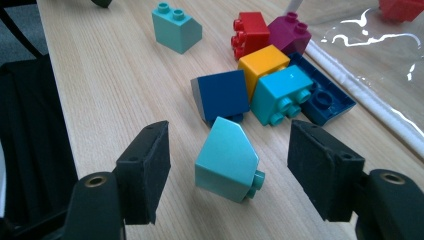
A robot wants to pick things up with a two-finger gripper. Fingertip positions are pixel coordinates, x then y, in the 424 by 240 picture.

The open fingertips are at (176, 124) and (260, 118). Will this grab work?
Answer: No

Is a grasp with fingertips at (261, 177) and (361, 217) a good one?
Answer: No

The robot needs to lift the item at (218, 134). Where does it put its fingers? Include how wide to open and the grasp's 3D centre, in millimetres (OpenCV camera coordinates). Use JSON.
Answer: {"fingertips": [[187, 151], [278, 185]], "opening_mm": 57, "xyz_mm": [12, 29, 130]}

